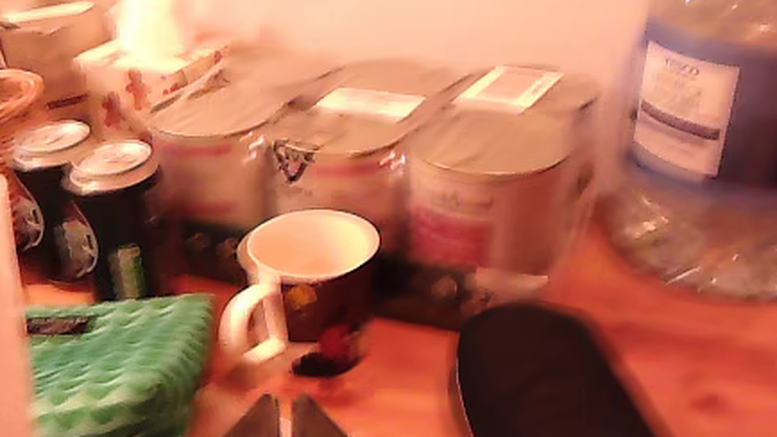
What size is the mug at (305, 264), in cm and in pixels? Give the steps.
True size: about 9.9 cm
Opposite edges: (288, 358), (316, 210)
Size in pixels = sqrt((316 - 288)^2 + (358 - 210)^2) = 151 px
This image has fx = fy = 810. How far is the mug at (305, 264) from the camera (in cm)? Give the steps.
Depth = focal length * true size / size in pixels = 810 * 9.9 / 151 = 53.1 cm
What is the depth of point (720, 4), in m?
0.489
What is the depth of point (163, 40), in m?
0.718
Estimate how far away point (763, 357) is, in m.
0.501
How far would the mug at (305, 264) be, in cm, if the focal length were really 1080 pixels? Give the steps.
Depth = focal length * true size / size in pixels = 1080 * 9.9 / 151 = 70.8 cm
